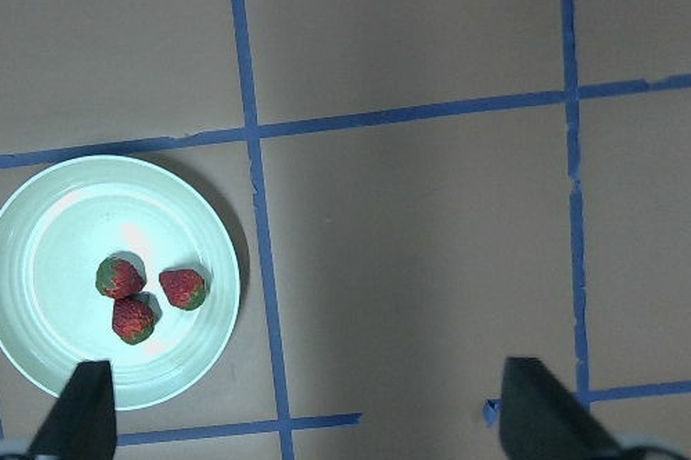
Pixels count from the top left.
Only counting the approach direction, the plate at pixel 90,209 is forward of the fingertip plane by 33.7 centimetres.
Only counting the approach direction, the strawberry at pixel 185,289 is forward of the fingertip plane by 30.9 centimetres.
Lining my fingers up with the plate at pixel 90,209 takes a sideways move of 14.9 centimetres left.
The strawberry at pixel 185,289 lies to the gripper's left.
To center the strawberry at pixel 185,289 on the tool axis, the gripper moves 7.3 centimetres left and 7.7 centimetres down.
